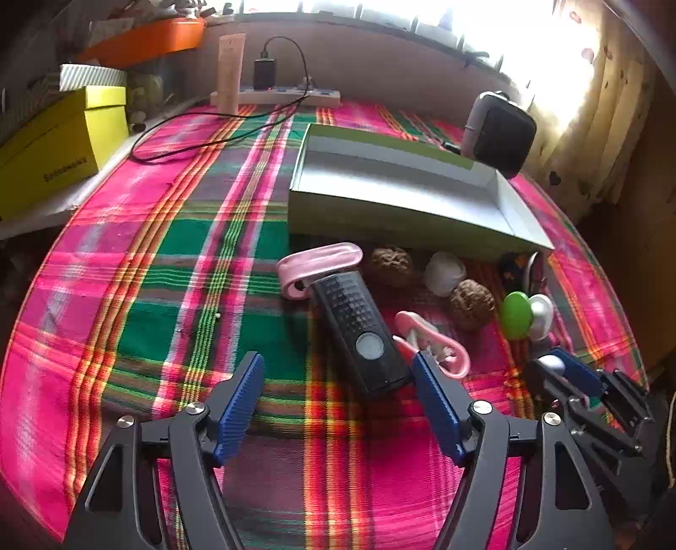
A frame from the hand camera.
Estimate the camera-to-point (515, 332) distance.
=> That's 5.6 inches.
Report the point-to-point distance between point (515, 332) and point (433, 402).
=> I get 4.0 inches.
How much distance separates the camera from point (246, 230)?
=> Roughly 6.9 inches from the viewpoint.
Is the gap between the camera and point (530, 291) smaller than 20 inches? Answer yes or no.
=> yes
